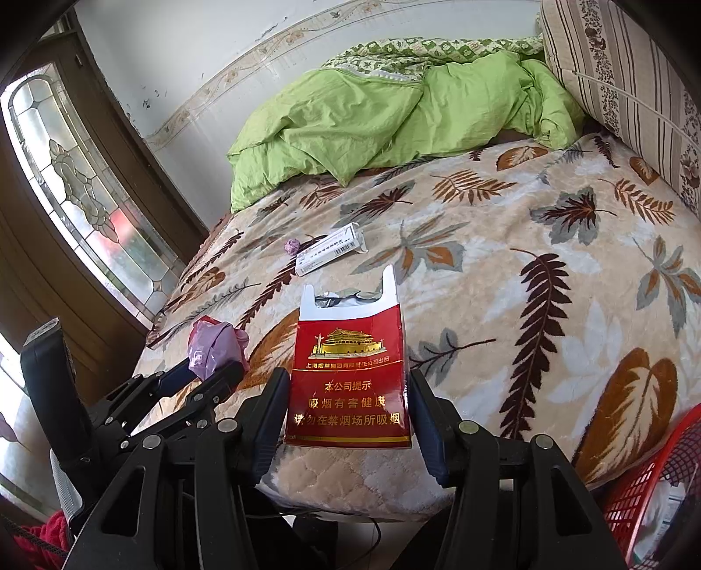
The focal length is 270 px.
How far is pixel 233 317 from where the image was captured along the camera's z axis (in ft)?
1.382

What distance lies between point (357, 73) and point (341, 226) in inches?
19.66

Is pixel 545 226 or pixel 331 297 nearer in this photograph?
pixel 331 297

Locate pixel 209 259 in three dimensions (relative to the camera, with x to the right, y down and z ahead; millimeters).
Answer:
(-384, -121, 686)

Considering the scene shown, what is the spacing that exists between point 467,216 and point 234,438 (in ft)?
1.307

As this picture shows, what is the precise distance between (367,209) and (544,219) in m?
0.318

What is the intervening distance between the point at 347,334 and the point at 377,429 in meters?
0.046

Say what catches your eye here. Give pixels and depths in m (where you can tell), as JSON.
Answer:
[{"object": "red basket", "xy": [649, 491]}, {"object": "red cigarette carton", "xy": [348, 386], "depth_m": 0.112}]

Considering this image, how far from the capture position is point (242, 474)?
63 millimetres

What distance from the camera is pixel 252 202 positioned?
2.624 feet

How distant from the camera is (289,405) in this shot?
0.371ft

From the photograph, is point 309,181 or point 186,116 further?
point 186,116

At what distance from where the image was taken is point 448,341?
240mm

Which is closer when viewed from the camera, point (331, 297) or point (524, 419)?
point (331, 297)

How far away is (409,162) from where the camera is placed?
586mm

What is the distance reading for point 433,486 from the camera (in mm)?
172

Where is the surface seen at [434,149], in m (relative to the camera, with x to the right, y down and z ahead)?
(0.215, -0.370, 0.550)

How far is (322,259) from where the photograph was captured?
1.347 ft
